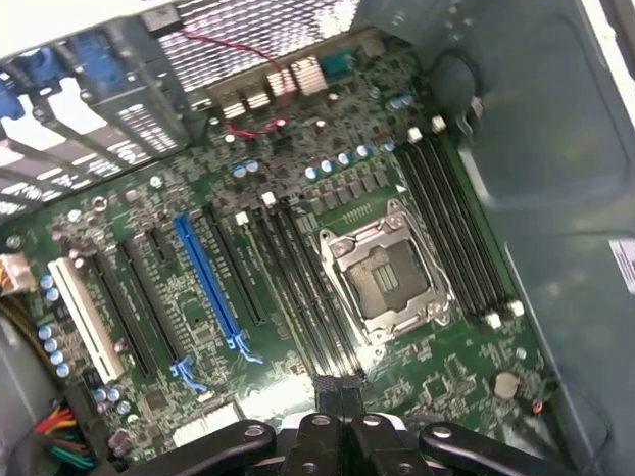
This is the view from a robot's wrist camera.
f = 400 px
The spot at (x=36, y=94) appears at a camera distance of 16.7 centimetres.
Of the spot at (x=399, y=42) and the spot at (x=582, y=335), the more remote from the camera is the spot at (x=399, y=42).
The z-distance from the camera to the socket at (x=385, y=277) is 29.8 centimetres.
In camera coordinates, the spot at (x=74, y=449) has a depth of 23.9 centimetres.
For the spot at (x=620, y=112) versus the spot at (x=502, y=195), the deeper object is the spot at (x=502, y=195).
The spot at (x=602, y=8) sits 15.9 centimetres from the camera.
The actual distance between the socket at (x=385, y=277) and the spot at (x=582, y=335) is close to 13.4 centimetres.
